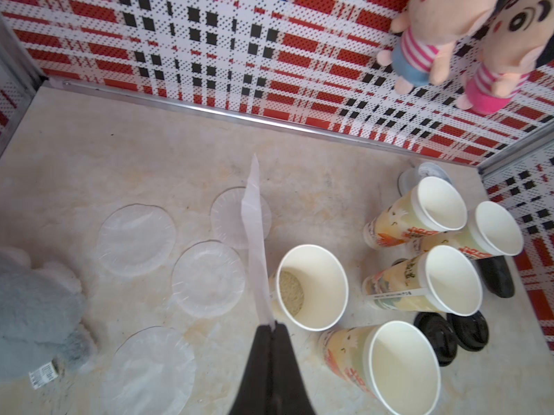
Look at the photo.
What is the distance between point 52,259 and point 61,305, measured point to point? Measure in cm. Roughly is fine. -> 11 centimeters
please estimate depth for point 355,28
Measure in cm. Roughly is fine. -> 43 centimeters
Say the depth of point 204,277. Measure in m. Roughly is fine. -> 0.40 meters
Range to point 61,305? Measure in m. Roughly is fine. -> 0.28 meters
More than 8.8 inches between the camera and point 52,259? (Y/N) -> Y
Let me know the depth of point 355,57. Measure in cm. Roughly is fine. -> 48 centimeters
